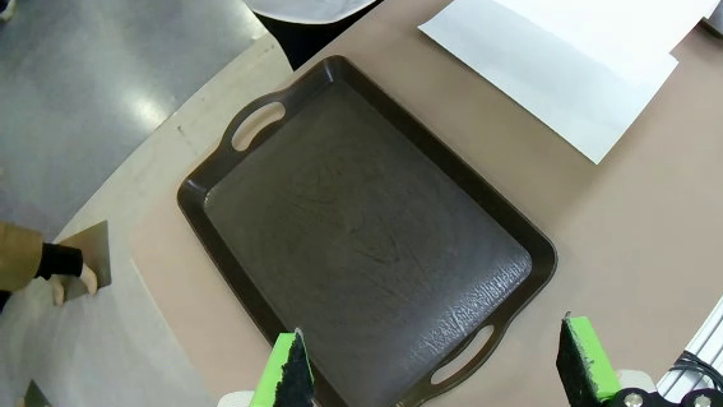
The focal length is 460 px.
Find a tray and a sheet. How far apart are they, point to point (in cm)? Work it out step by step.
Tray: at (350, 230), depth ≈ 52.0 cm
Sheet: at (584, 101), depth ≈ 54.1 cm
Offset in the image plane ≈ 32.6 cm
Depth offset = 54.1 − 52.0 = 2.1 cm
Total distance = √(offset in the image plane² + depth offset²) = √(32.6² + 2.1²) = 32.7 cm
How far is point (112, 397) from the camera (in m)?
1.332
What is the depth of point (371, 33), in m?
0.624
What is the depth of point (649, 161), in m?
0.502
